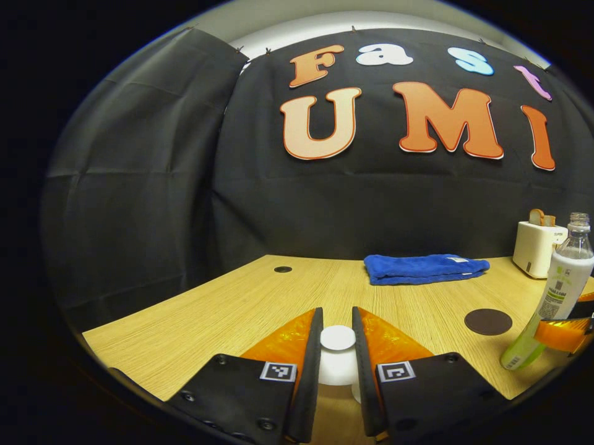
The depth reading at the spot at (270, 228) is 0.80m.
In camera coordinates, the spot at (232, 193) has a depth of 0.84m.
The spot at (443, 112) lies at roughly 0.42m from the camera.
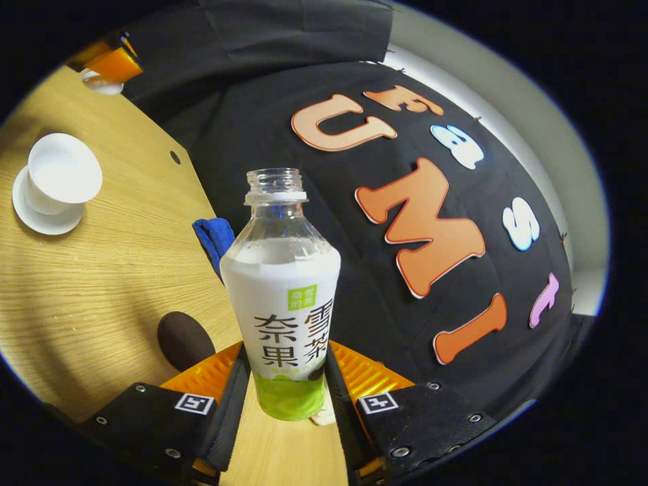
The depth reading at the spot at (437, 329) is 0.49m.
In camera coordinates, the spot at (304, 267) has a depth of 0.08m.
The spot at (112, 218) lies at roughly 0.18m from the camera.
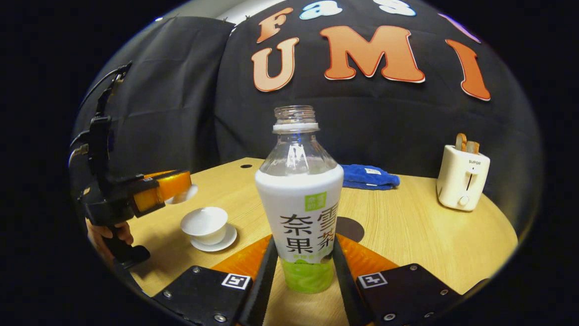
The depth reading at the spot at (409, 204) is 0.30m.
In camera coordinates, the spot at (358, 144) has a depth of 0.52m.
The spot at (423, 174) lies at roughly 0.42m from the camera.
